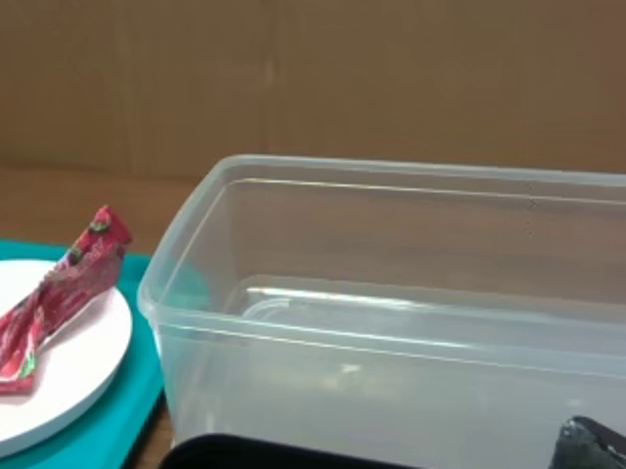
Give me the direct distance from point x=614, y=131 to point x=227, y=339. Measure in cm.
Roughly 44.5 centimeters in a straight line.
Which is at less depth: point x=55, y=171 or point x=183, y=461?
Closer: point x=183, y=461
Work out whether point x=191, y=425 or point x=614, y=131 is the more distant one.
Point x=614, y=131 is more distant.
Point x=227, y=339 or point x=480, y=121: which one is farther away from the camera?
The more distant is point x=480, y=121.
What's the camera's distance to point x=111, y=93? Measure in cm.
That's 63.1 centimeters.
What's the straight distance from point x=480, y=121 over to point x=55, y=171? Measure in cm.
I get 43.5 centimeters.
